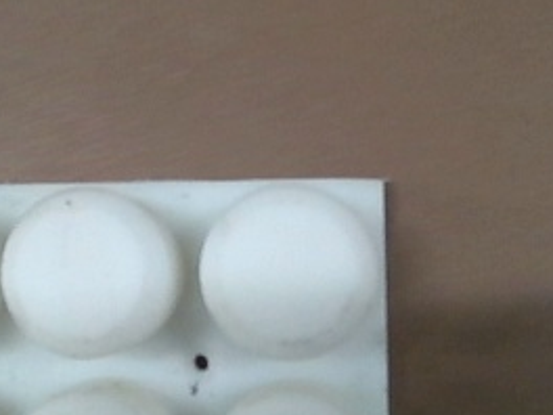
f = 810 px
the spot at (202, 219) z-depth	137 millimetres
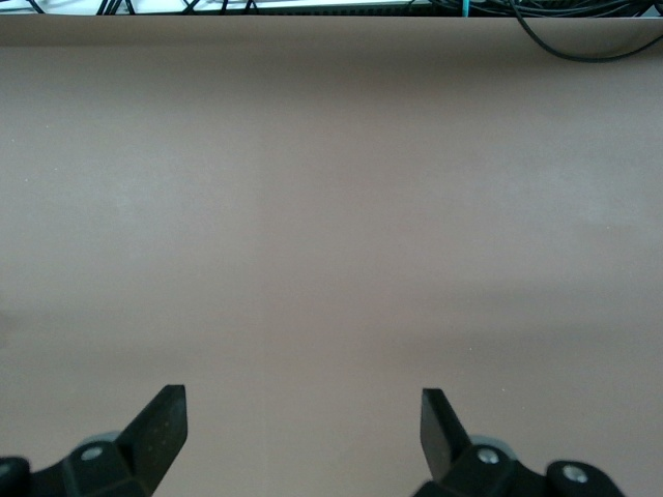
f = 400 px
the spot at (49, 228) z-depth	564 millimetres
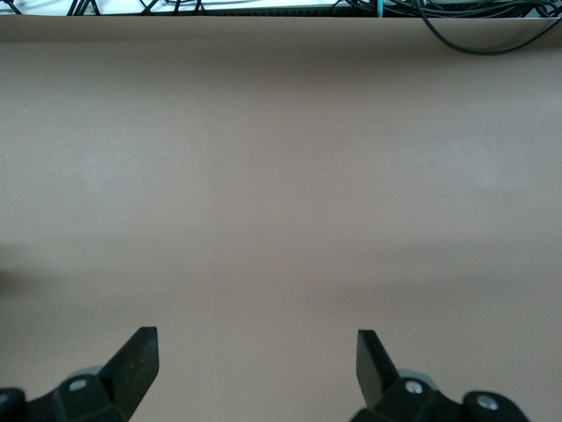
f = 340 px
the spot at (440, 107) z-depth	573 millimetres
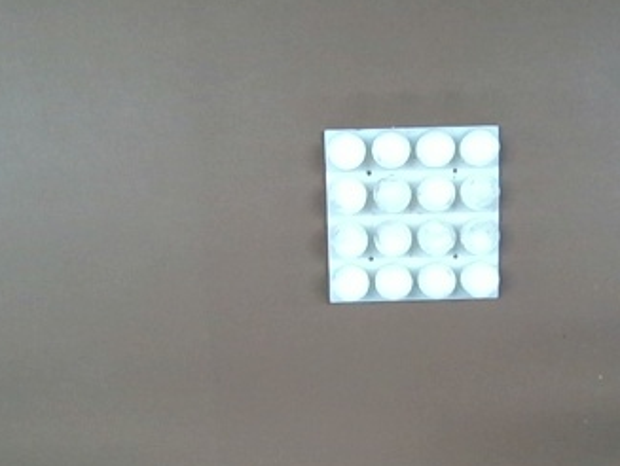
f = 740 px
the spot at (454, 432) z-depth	556 millimetres
